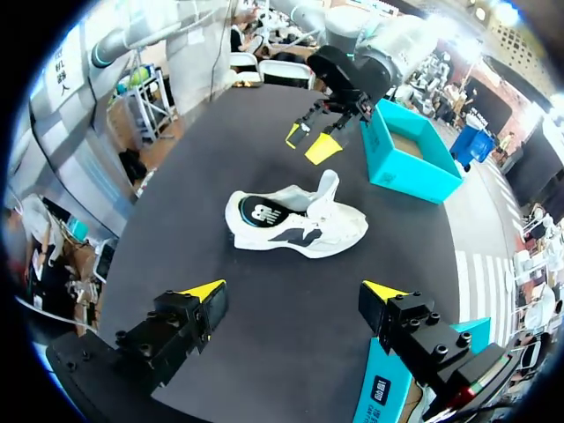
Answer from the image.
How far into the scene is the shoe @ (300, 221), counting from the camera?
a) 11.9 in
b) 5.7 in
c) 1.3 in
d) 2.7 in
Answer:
a
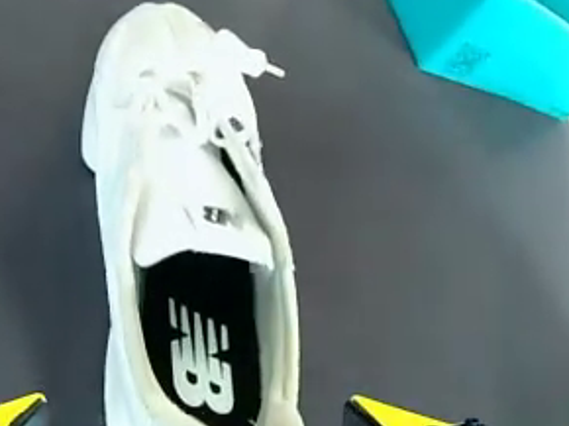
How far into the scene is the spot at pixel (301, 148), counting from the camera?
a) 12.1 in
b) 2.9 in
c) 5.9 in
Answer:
a
